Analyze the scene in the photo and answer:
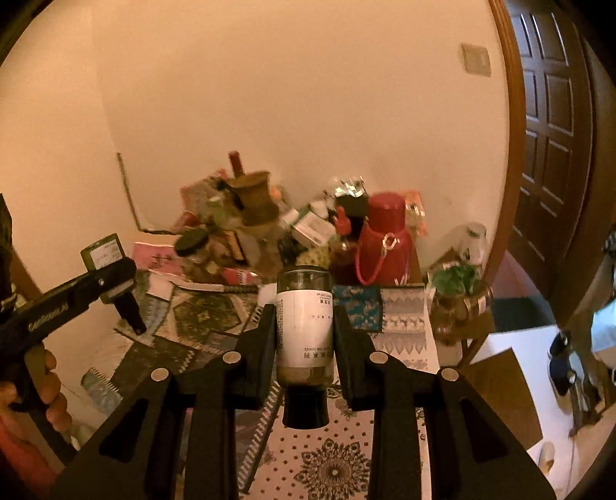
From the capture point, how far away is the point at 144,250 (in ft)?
2.079

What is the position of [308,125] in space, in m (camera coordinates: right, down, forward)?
(0.022, -0.362, 0.596)

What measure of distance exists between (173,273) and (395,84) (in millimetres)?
770

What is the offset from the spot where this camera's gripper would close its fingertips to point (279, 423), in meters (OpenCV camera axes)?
(-0.033, 0.216, 0.156)

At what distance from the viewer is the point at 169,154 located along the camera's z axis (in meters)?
0.751

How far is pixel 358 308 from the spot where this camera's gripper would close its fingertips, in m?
0.337

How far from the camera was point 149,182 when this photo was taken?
85.8 cm

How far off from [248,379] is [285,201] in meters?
0.727

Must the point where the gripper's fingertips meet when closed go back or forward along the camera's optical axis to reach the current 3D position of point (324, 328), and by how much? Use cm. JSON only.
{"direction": "back", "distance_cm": 2.8}

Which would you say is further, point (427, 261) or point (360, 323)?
point (427, 261)

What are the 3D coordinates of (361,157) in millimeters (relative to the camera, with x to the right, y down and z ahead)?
(172, -275, 617)

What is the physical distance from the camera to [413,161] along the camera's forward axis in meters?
0.578

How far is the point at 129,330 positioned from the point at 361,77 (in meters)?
0.906

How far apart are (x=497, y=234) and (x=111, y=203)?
158.0cm

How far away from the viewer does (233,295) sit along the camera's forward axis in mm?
532

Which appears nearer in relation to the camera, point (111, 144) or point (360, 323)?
point (360, 323)

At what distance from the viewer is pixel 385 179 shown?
0.638m

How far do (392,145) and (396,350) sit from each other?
20.39 inches

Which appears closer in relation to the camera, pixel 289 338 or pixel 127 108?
pixel 289 338

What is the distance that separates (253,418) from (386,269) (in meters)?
0.330

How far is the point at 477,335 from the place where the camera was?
57.1 cm

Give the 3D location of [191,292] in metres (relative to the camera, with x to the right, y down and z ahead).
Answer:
(-0.276, 0.097, 0.547)

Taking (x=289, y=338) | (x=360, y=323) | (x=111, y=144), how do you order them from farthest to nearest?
(x=111, y=144) → (x=360, y=323) → (x=289, y=338)

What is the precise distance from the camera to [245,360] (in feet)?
0.254

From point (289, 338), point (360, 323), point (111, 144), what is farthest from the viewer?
point (111, 144)

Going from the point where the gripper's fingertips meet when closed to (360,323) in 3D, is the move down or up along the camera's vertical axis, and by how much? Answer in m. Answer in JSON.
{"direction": "down", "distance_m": 0.091}

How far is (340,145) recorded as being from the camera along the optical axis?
613mm
